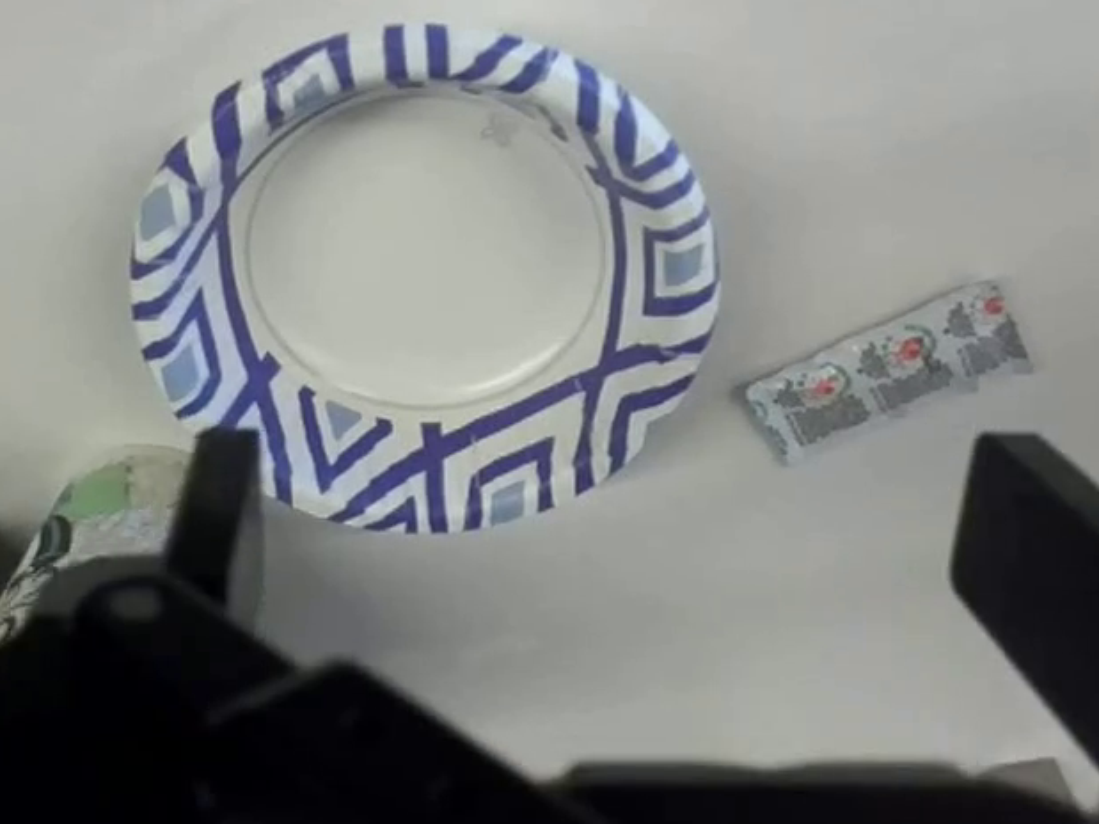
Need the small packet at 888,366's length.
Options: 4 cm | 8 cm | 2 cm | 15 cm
8 cm
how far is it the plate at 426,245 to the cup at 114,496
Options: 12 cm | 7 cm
12 cm
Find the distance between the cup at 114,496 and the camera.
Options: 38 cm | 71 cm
38 cm
